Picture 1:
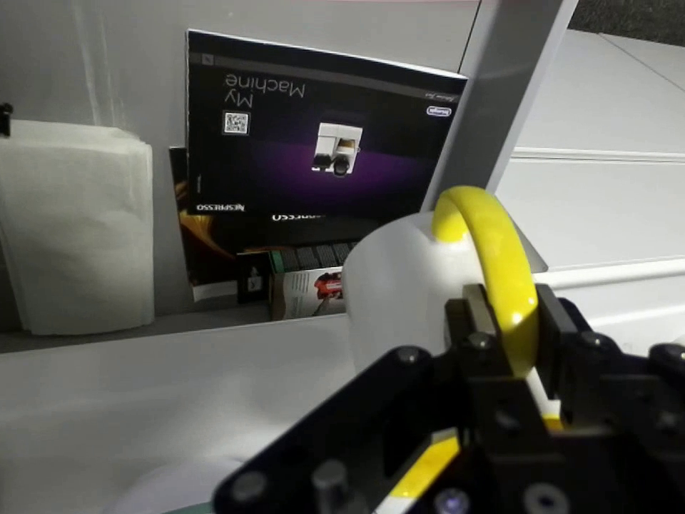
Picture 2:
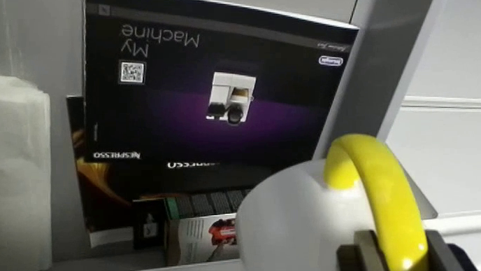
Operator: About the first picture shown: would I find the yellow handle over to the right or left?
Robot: right
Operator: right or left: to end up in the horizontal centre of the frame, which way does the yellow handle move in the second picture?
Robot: left
